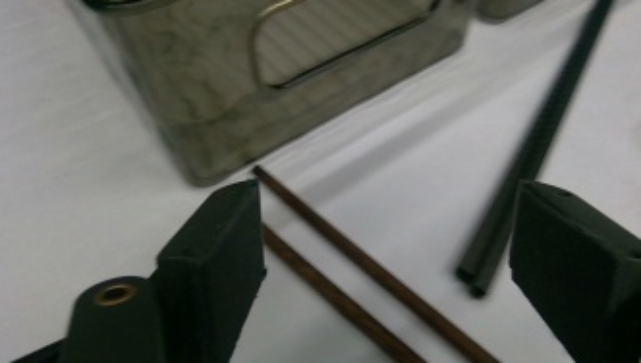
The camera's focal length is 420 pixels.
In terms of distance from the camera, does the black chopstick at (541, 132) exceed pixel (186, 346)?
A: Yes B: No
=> A
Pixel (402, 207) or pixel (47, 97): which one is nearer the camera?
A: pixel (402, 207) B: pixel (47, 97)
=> A
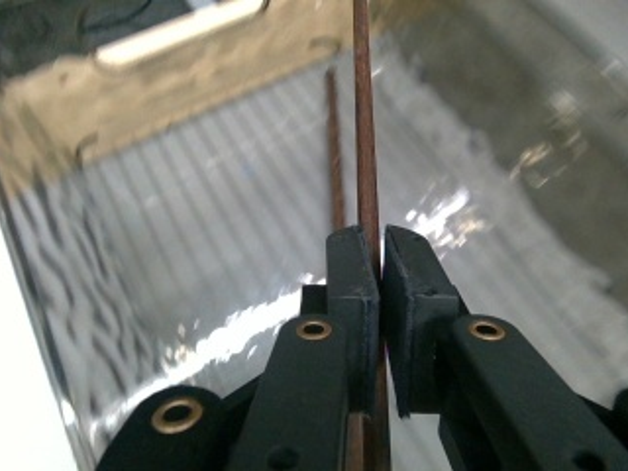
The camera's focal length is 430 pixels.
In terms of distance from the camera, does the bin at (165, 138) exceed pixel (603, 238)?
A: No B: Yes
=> B
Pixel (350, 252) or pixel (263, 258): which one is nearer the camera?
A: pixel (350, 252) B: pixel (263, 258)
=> A
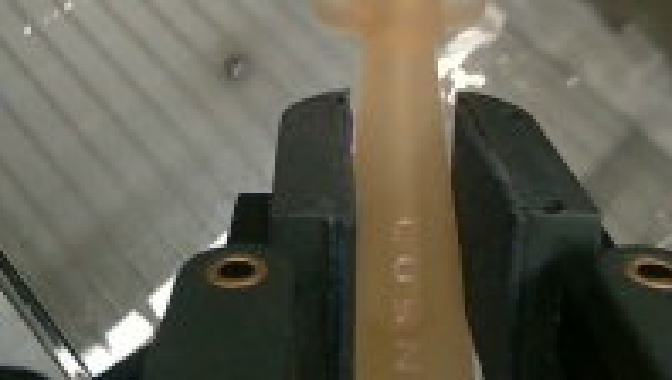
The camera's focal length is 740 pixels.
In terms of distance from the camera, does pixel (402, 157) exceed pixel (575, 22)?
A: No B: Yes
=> A
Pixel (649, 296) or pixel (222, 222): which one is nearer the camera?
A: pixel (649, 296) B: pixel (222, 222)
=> A
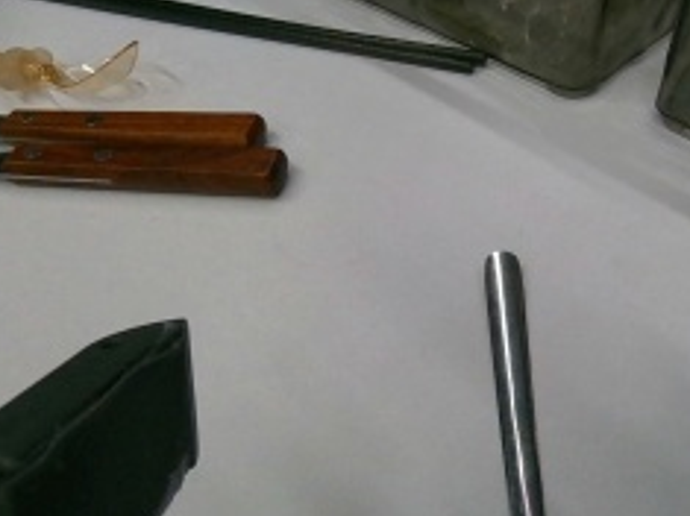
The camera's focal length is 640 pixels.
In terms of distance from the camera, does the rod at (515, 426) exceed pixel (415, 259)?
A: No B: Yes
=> A
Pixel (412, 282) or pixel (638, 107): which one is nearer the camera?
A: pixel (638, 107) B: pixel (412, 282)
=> B
